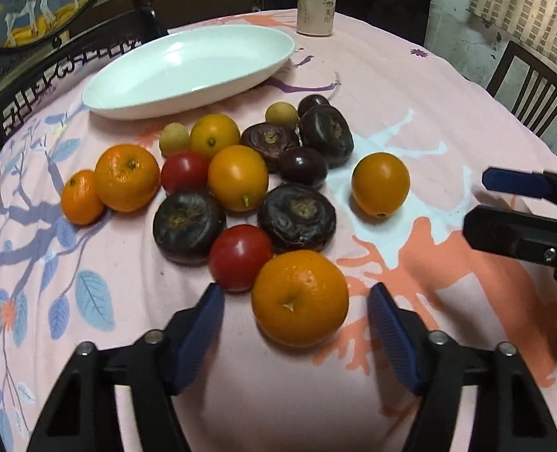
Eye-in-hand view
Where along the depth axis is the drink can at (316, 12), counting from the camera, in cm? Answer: Somewhere near 31.2cm.
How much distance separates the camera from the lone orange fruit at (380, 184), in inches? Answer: It's roughly 5.1in from the lens.
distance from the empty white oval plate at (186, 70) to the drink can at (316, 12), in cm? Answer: My estimate is 24.0cm.
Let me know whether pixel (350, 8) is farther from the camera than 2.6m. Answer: No
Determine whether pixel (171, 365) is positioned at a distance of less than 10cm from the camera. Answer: Yes
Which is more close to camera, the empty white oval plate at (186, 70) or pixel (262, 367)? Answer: Pixel (262, 367) is nearer the lens.
